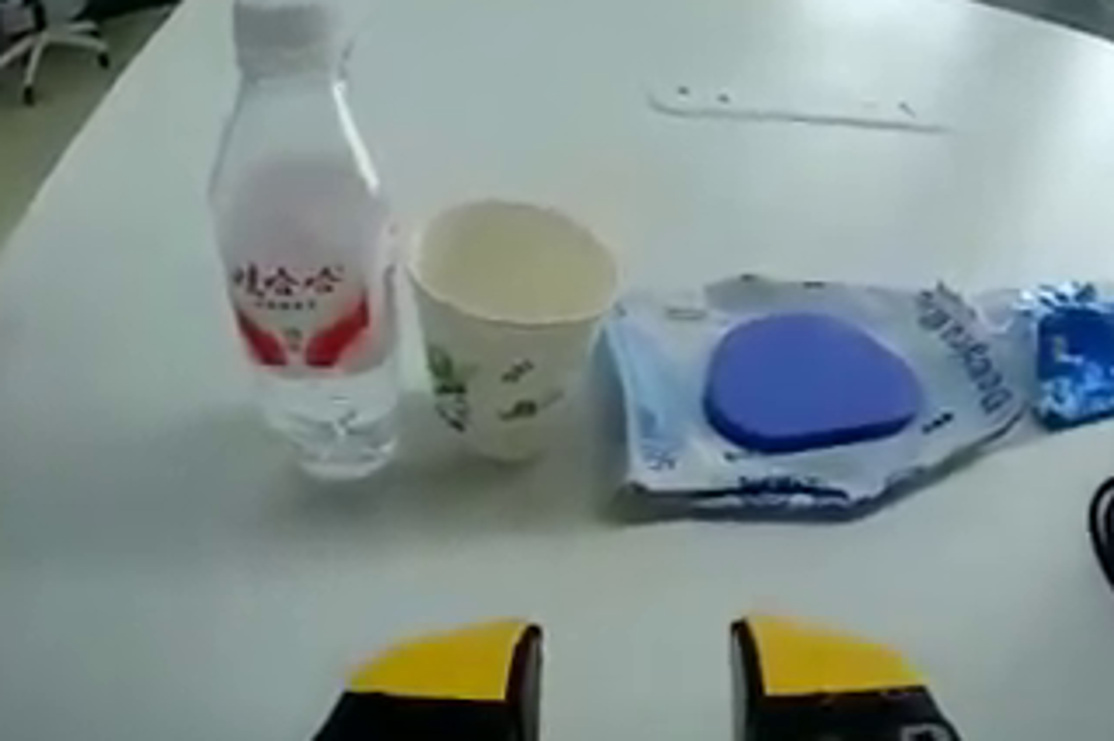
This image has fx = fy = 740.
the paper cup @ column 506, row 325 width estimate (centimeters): 6.4
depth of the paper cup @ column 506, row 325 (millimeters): 227
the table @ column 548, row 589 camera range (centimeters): 24.0
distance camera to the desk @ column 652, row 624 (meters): 0.236
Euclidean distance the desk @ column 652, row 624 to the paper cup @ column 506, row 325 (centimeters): 11.3
